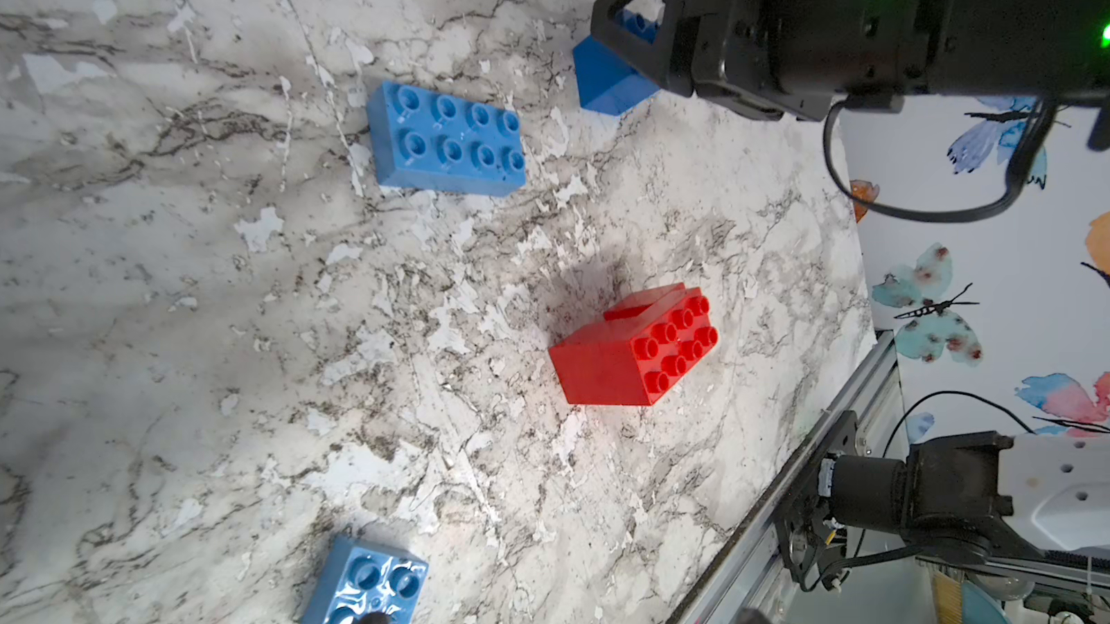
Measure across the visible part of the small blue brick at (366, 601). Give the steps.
Real size ≈ 3.6 cm
Endpoints: (317, 584), (411, 617)
Size in the image = sqrt((411 - 317)^2 + (617 - 584)^2) = 100 px
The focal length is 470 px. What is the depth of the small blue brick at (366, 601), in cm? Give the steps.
Distance from the camera = focal length * real size / size in the image = 470 * 3.6 / 100 = 16.9 cm
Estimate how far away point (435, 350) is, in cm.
21.0
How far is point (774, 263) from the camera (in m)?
0.427
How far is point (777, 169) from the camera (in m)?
0.434
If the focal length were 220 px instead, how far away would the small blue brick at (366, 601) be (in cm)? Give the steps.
Distance from the camera = focal length * real size / size in the image = 220 * 3.6 / 100 = 7.9 cm
